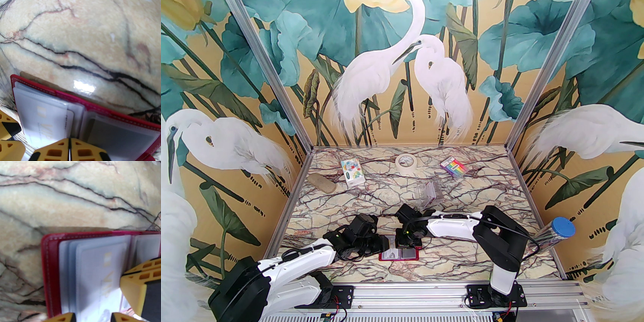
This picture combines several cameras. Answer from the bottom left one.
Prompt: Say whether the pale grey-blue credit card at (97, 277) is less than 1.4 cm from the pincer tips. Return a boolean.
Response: False

